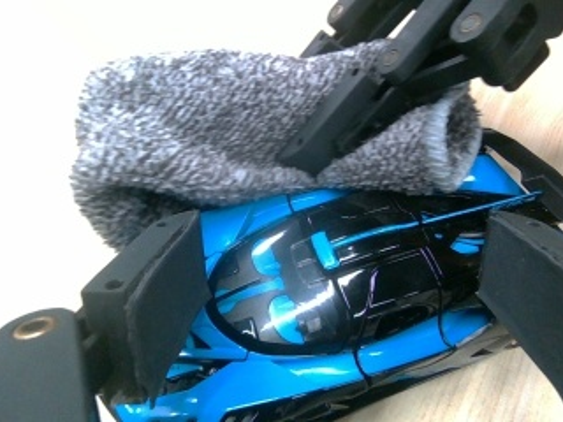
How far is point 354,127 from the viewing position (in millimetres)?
117

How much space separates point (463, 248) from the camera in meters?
0.106

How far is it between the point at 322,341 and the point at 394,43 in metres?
0.083

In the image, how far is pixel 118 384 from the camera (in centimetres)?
6.2

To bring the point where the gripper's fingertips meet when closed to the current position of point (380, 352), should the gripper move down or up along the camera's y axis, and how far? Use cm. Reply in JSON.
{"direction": "down", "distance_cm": 2.8}

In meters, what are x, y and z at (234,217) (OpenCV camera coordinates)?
(-0.014, 0.002, 0.121)

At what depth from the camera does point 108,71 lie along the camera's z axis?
11.5 centimetres

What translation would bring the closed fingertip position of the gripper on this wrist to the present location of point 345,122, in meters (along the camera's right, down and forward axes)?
(0.003, -0.035, 0.004)

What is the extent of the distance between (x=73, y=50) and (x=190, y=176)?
17.7 cm

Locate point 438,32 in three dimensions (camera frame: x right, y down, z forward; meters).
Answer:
(0.041, -0.047, 0.096)

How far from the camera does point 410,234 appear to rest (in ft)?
0.347

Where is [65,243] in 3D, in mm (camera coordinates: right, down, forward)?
(-78, 12, 143)

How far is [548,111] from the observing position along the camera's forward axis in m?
0.206

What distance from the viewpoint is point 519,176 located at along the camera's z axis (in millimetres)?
127

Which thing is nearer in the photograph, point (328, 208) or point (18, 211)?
point (328, 208)

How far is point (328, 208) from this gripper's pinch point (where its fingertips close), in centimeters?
1.0

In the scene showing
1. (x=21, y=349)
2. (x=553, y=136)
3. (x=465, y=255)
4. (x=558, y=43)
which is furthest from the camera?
(x=558, y=43)

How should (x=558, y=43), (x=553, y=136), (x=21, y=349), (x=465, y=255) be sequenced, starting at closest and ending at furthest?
1. (x=21, y=349)
2. (x=465, y=255)
3. (x=553, y=136)
4. (x=558, y=43)

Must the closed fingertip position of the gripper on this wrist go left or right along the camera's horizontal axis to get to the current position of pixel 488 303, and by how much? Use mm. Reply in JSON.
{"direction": "right", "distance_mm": 32}

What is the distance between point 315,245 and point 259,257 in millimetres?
18

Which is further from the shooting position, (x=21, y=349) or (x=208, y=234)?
(x=208, y=234)

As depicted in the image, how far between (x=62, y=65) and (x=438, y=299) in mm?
228

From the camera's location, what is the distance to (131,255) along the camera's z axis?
0.071m

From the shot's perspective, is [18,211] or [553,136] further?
[553,136]

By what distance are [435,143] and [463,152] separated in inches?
0.68

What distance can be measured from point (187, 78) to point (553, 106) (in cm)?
20.9

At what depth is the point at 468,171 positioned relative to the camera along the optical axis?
5.02 inches
